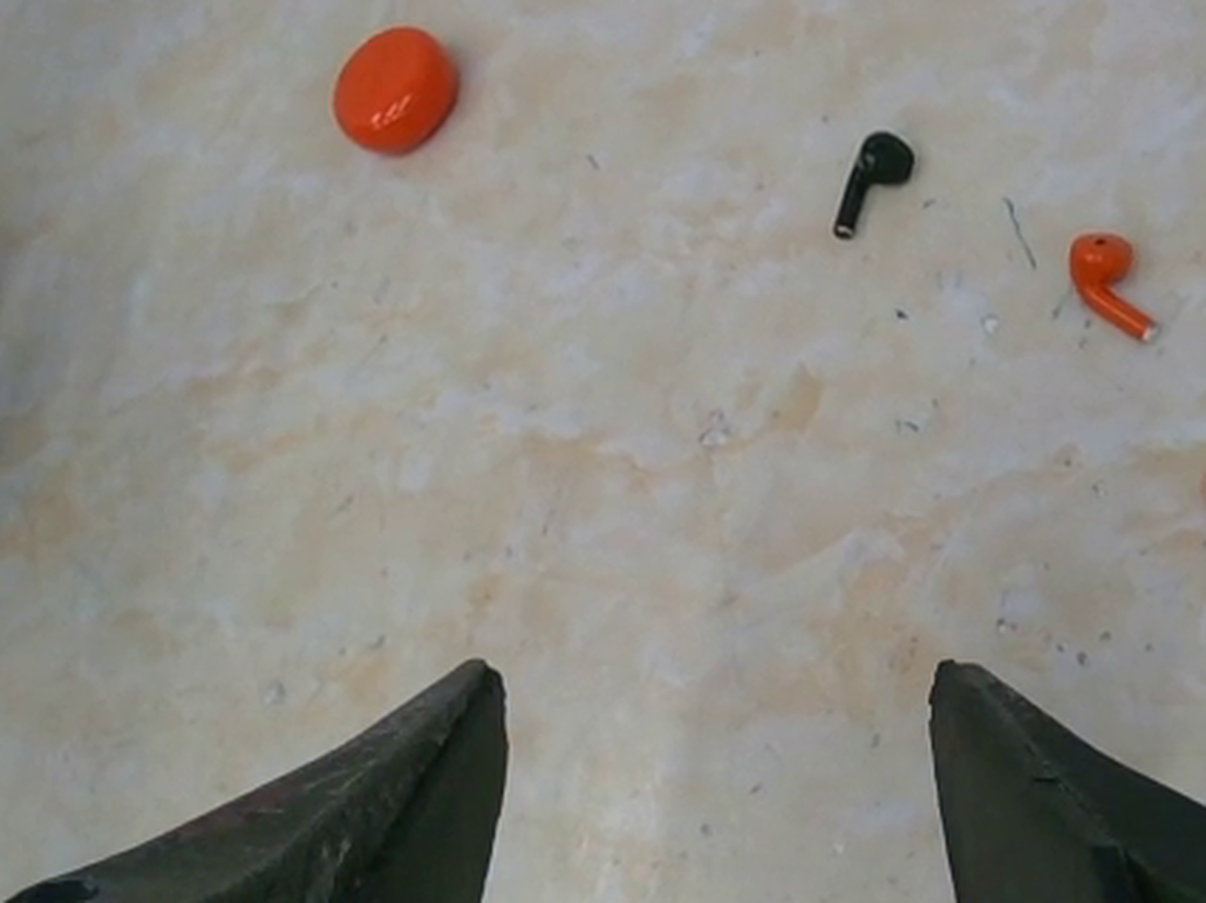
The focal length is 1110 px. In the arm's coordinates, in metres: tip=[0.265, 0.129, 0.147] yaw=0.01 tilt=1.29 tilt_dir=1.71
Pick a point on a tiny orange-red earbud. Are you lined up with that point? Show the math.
Tiny orange-red earbud: pixel (1102, 256)
Going straight down, the gripper lands at: (956, 816)
Offset right in the picture ≈ 0.050 m
Offset up in the picture ≈ 0.135 m
Picture right, in the arm's axes = (cos(yaw), sin(yaw)) = (cos(0.01), sin(0.01)) = (1.000, 0.010)
Picture up, in the arm's axes = (-sin(yaw), cos(yaw)) = (-0.010, 1.000)
Move = offset right · picture right + offset up · picture up = 0.050 · (1.000, 0.010) + 0.135 · (-0.010, 1.000) = (0.049, 0.136) m
Goal = tip + move = (0.265, 0.129) + (0.049, 0.136) = (0.314, 0.265) m
Distance to move = √(0.049² + 0.136²) = 0.145 m
Lined up (within 0.02 m)? 0.145 ≥ 0.02, so no
